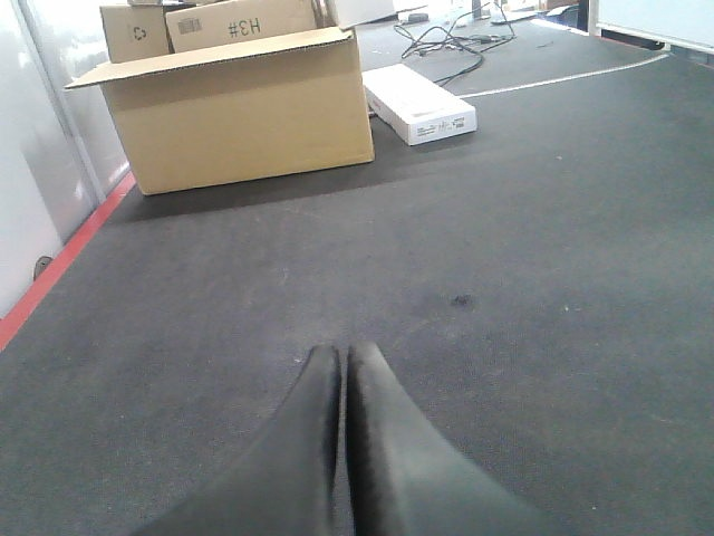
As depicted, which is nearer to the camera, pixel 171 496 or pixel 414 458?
pixel 414 458

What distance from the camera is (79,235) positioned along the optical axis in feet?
3.18

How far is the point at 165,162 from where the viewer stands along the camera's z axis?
1.02m

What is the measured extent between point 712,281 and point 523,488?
328mm

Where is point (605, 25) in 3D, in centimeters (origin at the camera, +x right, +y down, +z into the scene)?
(79.2, -66.1, 167.9)

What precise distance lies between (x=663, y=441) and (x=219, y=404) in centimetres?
36.5

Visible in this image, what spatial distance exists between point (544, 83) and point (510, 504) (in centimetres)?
137.3

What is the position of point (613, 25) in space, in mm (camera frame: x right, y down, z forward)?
(796, -645, 1639)

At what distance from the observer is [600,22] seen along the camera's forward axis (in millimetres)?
1699

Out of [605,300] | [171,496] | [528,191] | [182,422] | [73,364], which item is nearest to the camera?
[171,496]

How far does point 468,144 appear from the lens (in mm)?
1025

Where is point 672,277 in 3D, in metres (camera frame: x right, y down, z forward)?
(0.338, 0.034, 0.571)

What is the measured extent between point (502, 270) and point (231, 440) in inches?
13.75

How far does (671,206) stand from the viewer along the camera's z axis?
70.0cm

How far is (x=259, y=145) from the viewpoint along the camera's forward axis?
1.01 m

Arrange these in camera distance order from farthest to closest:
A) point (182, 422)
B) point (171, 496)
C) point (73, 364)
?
point (73, 364) → point (182, 422) → point (171, 496)

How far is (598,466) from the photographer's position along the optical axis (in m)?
0.40

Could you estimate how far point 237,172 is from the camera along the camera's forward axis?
1.03 meters

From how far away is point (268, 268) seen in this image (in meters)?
0.73

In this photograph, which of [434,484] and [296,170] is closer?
[434,484]

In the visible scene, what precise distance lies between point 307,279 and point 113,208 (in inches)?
21.61

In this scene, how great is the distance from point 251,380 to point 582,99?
94.3cm
